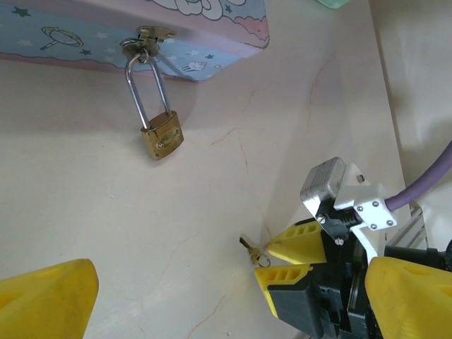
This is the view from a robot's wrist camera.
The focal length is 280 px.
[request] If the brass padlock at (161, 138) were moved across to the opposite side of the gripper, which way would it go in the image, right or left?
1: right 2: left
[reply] 1
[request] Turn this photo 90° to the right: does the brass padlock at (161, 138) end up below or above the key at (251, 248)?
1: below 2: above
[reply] 2
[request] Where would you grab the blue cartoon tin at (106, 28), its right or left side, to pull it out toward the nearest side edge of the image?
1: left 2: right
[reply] 1
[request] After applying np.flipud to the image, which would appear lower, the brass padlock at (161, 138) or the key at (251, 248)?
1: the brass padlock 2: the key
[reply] 1
